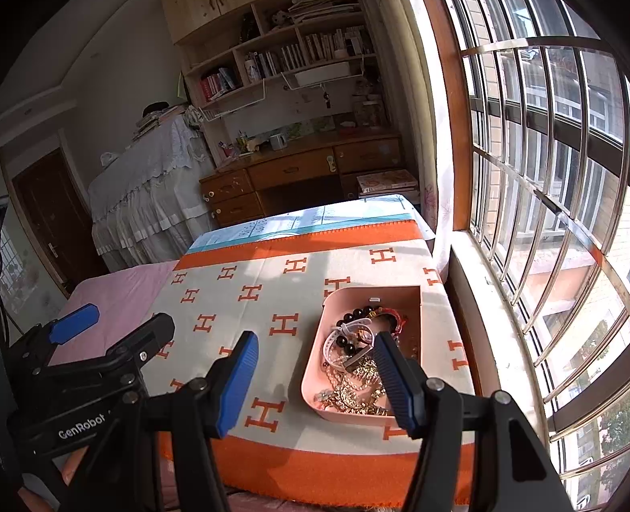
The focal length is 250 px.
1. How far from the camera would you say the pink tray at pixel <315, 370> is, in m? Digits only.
0.275
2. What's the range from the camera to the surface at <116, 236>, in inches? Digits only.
63.9
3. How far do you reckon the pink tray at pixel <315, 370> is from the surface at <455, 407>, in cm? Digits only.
24.0
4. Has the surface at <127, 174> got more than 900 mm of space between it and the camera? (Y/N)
Y
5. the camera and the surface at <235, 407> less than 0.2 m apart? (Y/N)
Y
